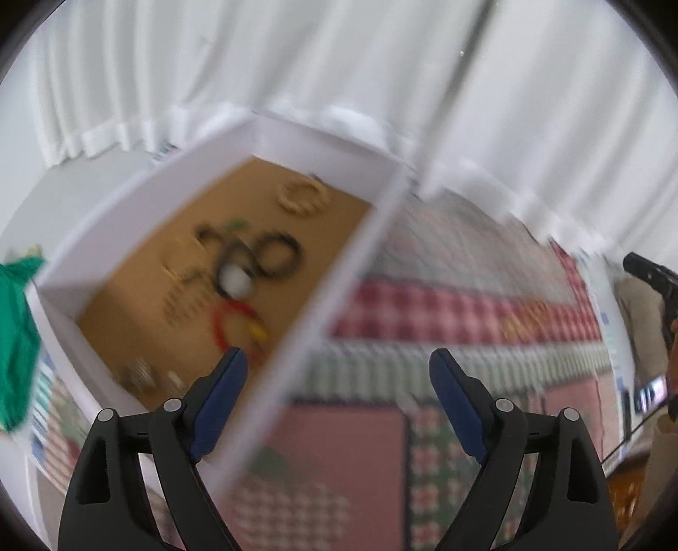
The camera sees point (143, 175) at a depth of 10.0 in.
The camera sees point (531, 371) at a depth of 12.0 in.
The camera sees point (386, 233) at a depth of 15.7 in.
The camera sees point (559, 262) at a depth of 18.9 in.
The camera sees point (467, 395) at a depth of 2.9 in.
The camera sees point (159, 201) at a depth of 11.9 in.
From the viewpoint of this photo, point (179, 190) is 13.1 in away.
